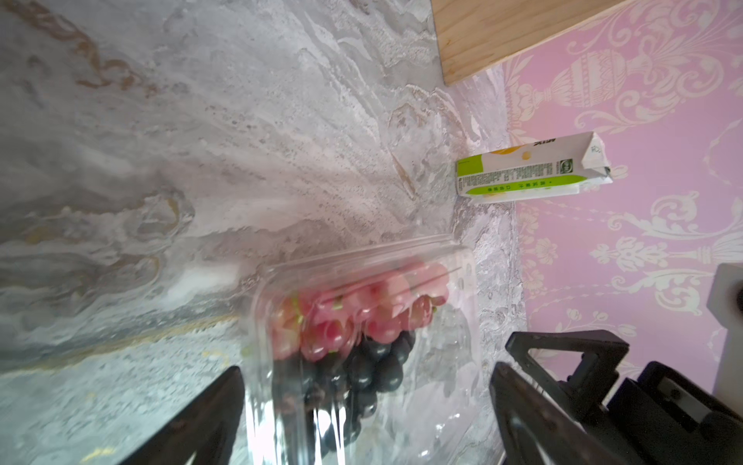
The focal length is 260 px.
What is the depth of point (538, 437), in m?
0.070
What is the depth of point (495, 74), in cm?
43.7
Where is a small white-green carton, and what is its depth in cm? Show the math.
Position in the image: (553, 167)
Edges: (527, 144), (537, 197)
Size in the image = √((537 - 527)² + (197 - 144)²) = 54 px
Actual size ≈ 5.4 cm
Depth = focal length · actual size / size in the image = 260 · 5.4 / 54 = 26.0 cm
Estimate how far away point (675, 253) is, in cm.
40.7
